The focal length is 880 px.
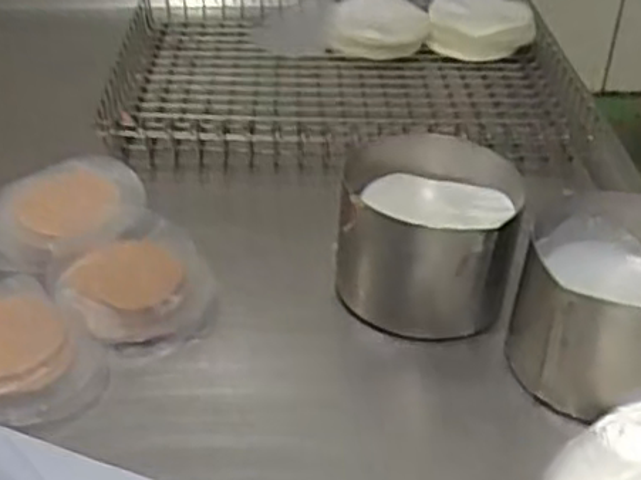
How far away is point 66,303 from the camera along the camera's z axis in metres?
0.677

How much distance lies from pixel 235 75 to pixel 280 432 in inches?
20.43

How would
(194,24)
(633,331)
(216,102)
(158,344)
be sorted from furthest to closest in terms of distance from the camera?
1. (194,24)
2. (216,102)
3. (158,344)
4. (633,331)

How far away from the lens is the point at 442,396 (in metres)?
0.641

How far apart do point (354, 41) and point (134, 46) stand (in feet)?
0.901

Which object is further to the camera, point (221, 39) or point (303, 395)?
point (221, 39)

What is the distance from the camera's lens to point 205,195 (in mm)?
876

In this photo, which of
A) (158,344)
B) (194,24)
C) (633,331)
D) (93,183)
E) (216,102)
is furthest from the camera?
(194,24)

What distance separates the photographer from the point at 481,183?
0.731 meters

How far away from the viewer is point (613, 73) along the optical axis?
8.518 ft

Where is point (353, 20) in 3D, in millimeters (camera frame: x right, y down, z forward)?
(41, -272, 1091)

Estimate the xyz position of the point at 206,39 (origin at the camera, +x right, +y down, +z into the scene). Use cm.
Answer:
(-13.9, -24.5, 107.3)

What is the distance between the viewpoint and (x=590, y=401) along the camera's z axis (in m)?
0.612

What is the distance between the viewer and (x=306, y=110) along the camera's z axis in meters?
0.937

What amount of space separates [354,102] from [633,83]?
6.364ft

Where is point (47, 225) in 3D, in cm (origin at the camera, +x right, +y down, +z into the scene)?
(-22.8, -1.2, 73.6)

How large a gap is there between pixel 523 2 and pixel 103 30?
532 millimetres

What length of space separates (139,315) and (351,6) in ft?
1.937

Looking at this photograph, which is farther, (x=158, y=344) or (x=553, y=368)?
(x=158, y=344)

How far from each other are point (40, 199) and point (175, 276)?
16.4 cm

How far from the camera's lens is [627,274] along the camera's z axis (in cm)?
68.9

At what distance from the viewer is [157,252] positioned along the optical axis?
69.0cm

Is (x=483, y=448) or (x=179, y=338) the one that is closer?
(x=483, y=448)
